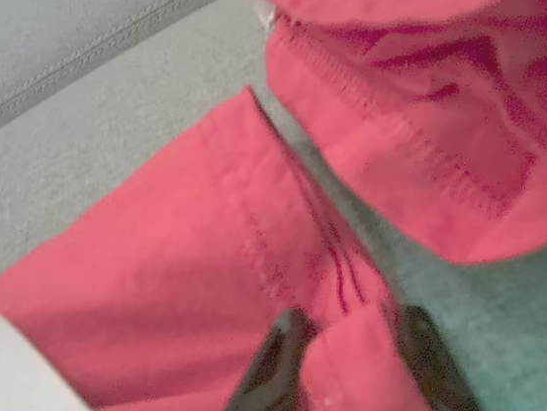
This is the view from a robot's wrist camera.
Q1. The spot at [226, 266] and the spot at [17, 156]: how much farther off is the second one? I need it in centimeters. Number only.
A1. 12.9

Q2. Depth difference? the spot at [157, 24] vs. the spot at [352, 331]. I need it in centimeters. Number only.
A2. 34.1

Q3. Tell me the distance between the spot at [65, 397] and the spot at [352, 331]. I need it in centimeters. Number only.
A3. 5.5

Q4. How far away does the spot at [65, 397] sit from the point where this was shot? I need it in centimeters. Number only.
A4. 9.3

Q5. How far off is the spot at [426, 306] from whoever took this picture? I need it in centimeters. Number only.
A5. 9.6

Q6. From this vantage point, how far off is the spot at [383, 307]? I need it in centimeters. Number only.
A6. 8.8

